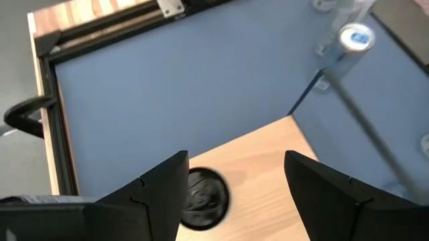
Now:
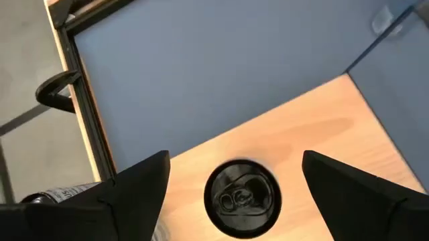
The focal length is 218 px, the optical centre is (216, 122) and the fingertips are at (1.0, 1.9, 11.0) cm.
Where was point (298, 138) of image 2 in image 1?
[252, 166]
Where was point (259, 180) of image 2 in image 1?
[215, 187]
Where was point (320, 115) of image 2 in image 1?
[269, 147]
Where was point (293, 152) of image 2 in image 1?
[248, 178]
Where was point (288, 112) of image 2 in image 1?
[245, 143]
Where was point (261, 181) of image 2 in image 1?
[216, 188]
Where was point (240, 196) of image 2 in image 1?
[199, 196]
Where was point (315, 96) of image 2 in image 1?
[266, 131]
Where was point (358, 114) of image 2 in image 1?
[299, 147]
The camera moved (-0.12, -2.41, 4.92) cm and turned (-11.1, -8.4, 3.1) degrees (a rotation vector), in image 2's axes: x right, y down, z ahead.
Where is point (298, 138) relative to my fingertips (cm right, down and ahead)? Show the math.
Same point in image 1: (252, 166)
Lens distortion: small
With the camera's turn undone = (252, 166) rotated by (11.1, 8.4, -3.1) degrees = (286, 121)
Parallax in y = 121 - 138 = -17 px
Pixels from centre = 121 - 122 = -1 px
Depth = (focal length × move down - pixels from centre × move ahead) / parallax = (218 × (-2.41) - (-1) × 4.92) / (-17) = (-525.38 - (-4.92)) / (-17) = -520.46 / (-17) = 30.6 cm
Right of the camera = (x - centre x) × depth / focal length = (298 - 216) × 30.6 / 218 = 11.5 cm
Down from the camera = (y - centre y) × depth / focal length = (138 - 122) × 30.6 / 218 = 2.2 cm
Offset = (right, down, depth) - fingertips = (11.5, 2.2, 30.6) - (1.0, 1.9, 11.0) = (10.5, 0.3, 19.6) cm
Would the fingertips close on that exact spot? no
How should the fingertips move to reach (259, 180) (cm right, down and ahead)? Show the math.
Same point in image 1: (215, 187)
Lens distortion: small
With the camera's turn undone = (215, 187) rotated by (11.1, 8.4, -3.1) degrees = (249, 143)
Parallax in y = 143 - 180 = -37 px
Pixels from centre = 143 - 122 = 21 px
Depth = (focal length × move down - pixels from centre × move ahead) / parallax = (218 × (-2.41) - 21 × 4.92) / (-37) = (-525.38 - 103.32) / (-37) = -628.7 / (-37) = 17.0 cm
Right of the camera = (x - centre x) × depth / focal length = (259 - 216) × 17.0 / 218 = 3.4 cm
Down from the camera = (y - centre y) × depth / focal length = (180 - 122) × 17.0 / 218 = 4.5 cm
Offset = (right, down, depth) - fingertips = (3.4, 4.5, 17.0) - (1.0, 1.9, 11.0) = (2.4, 2.6, 6.0) cm
Would the fingertips close on that exact spot? no
